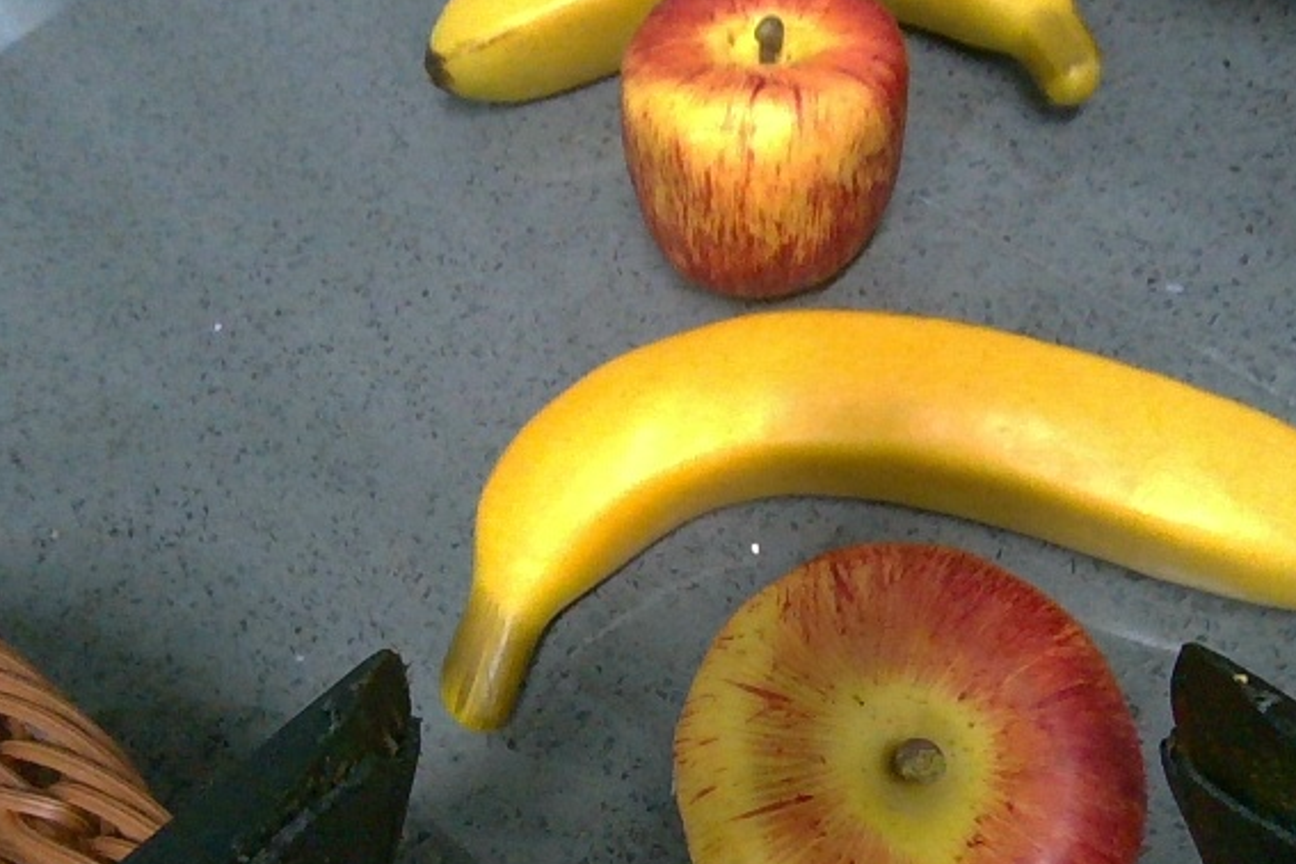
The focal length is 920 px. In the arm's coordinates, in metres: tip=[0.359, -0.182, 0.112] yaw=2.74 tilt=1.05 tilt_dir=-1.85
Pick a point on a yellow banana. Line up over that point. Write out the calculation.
Yellow banana: at (540, 26)
Spot straight below the gripper: (791, 728)
Gap right in the image: about -0.067 m
Gap up in the image: about 0.211 m
Image right, in the arm's axes = (cos(yaw), sin(yaw)) = (cos(2.74), sin(2.74)) = (-0.920, 0.391)
Image up, in the arm's axes = (-sin(yaw), cos(yaw)) = (-0.391, -0.920)
Move = gap right * image right + gap up * image up = -0.067 * (-0.920, 0.391) + 0.211 * (-0.391, -0.920) = (-0.021, -0.220) m
New position = tip + move = (0.359, -0.182) + (-0.021, -0.220) = (0.338, -0.402) m
Length of the move = sqrt((-0.021)^2 + (-0.220)^2) = 0.221 m
Lined up before moving (within 0.02 m)? 0.221 >= 0.02, so no
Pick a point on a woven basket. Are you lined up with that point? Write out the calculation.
Woven basket: at (58, 808)
Spot straight below the gripper: (791, 728)
Gap right in the image: about -0.110 m
Gap up in the image: about -0.011 m
Image right, in the arm's axes = (cos(yaw), sin(yaw)) = (cos(2.74), sin(2.74)) = (-0.920, 0.391)
Image up, in the arm's axes = (-sin(yaw), cos(yaw)) = (-0.391, -0.920)
Move = gap right * image right + gap up * image up = -0.110 * (-0.920, 0.391) + (-0.011) * (-0.391, -0.920) = (0.106, -0.033) m
New position = tip + move = (0.359, -0.182) + (0.106, -0.033) = (0.465, -0.215) m
Length of the move = sqrt(0.106^2 + (-0.033)^2) = 0.111 m
Lined up (within 0.02 m)? 0.111 >= 0.02, so no
